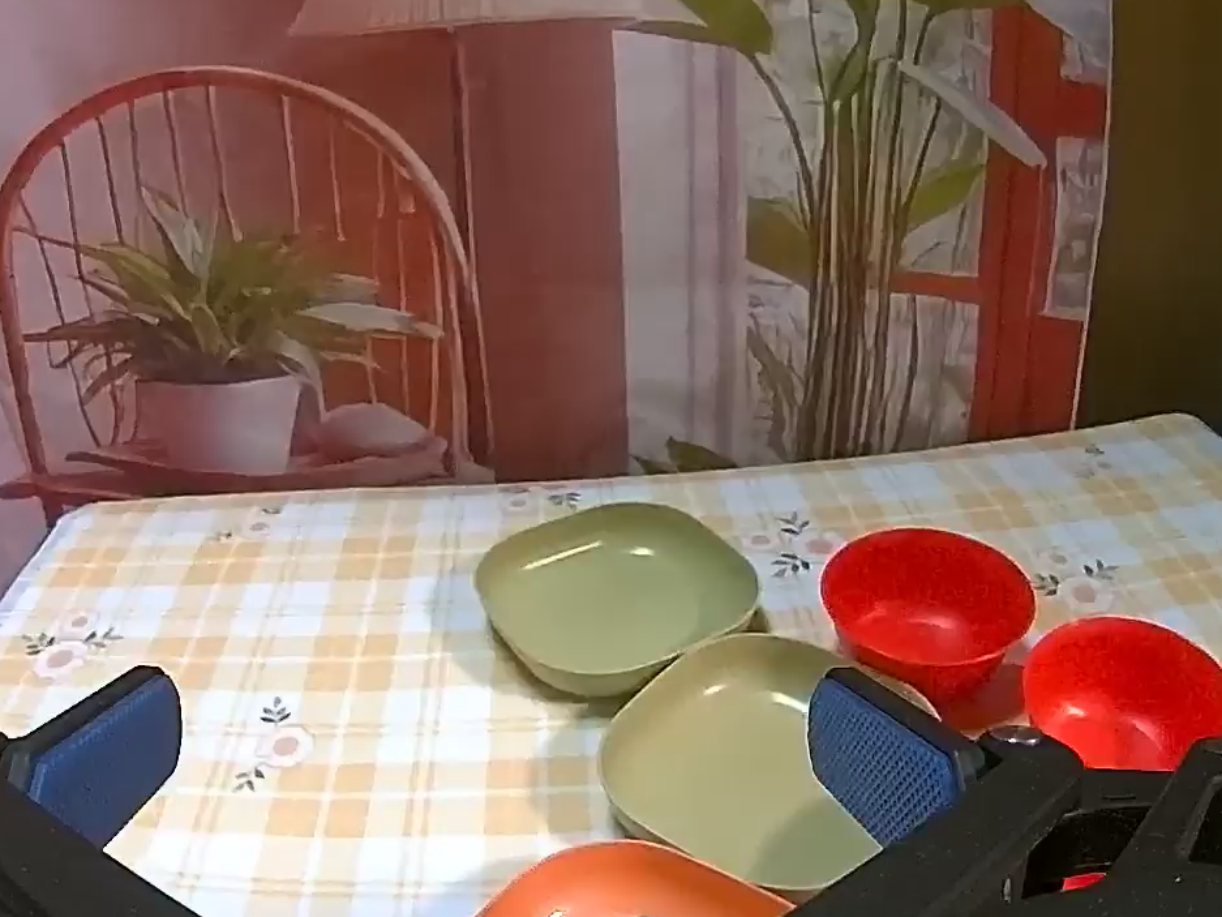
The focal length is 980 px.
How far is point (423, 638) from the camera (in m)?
0.577
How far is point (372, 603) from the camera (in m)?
0.610
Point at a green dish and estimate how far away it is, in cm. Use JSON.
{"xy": [592, 598], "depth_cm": 59.0}
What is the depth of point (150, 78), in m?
0.677
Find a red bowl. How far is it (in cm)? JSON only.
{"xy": [926, 609], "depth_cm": 51.9}
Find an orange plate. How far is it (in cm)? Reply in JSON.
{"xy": [608, 891], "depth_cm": 38.5}
